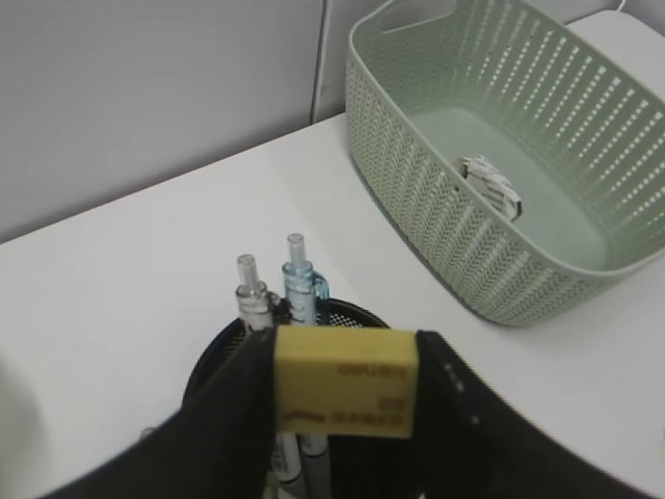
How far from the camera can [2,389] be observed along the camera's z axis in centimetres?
25.0

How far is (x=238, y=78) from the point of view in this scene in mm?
315

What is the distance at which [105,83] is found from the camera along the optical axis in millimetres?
262

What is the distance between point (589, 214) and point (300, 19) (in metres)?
0.235

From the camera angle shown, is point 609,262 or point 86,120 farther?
point 609,262

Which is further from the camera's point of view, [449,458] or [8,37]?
[8,37]

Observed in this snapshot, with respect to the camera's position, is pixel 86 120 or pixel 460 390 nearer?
pixel 460 390

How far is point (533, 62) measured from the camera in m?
0.356

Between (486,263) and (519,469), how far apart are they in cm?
20.2

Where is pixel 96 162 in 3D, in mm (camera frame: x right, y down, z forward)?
(-136, -39, 297)

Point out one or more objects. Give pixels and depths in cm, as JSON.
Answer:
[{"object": "pale green woven-pattern plastic basket", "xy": [436, 208], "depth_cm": 27.5}, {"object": "small yellow rectangular eraser block", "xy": [345, 382], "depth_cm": 10.6}]

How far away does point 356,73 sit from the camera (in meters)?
0.291

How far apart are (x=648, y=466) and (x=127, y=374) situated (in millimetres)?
273

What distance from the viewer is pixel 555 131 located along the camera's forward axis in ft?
1.197

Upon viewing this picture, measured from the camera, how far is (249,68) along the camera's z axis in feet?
1.031

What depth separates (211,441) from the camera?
0.075 meters

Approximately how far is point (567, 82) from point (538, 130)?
1.59 inches

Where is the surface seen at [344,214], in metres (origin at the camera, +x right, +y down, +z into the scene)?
(0.008, -0.010, 0.338)
